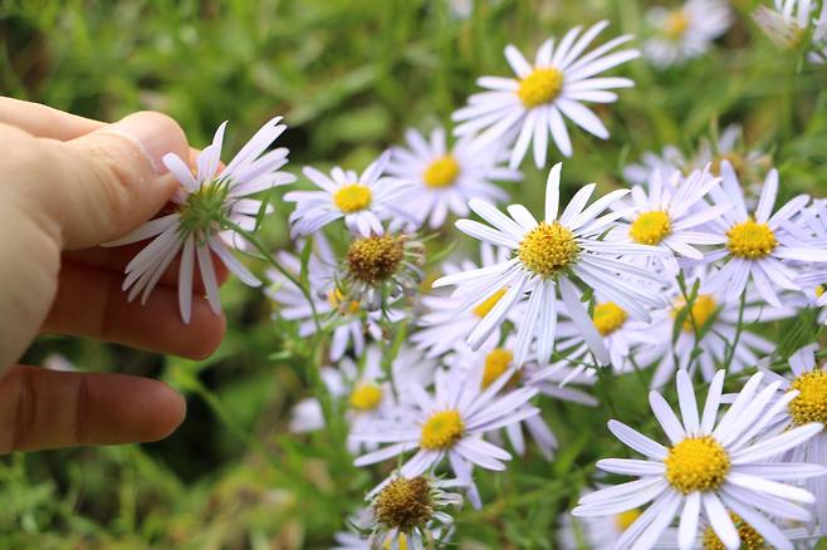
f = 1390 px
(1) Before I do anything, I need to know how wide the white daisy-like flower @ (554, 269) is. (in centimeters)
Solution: ~4.1 cm.
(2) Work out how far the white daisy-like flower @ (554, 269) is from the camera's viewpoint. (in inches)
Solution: ~9.7 in.
